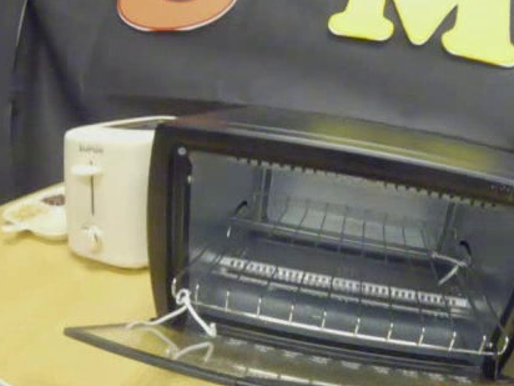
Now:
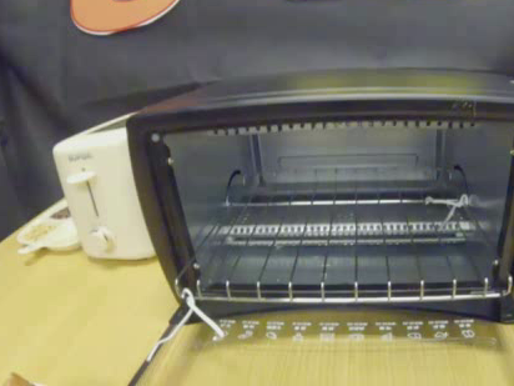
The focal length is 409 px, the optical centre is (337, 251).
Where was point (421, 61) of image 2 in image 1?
[444, 125]
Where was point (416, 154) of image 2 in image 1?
[426, 221]
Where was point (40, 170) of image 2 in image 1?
[44, 150]
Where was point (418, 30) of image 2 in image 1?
[448, 94]
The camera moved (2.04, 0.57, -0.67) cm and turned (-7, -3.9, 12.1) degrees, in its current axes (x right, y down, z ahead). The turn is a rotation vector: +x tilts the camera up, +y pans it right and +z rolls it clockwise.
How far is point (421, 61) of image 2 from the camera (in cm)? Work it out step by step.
In image 1: (444, 125)
Lens distortion: too large to triangulate
Depth ~ 59.8 cm
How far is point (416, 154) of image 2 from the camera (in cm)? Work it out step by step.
In image 1: (426, 221)
Lens distortion: too large to triangulate
Depth ~ 46.0 cm
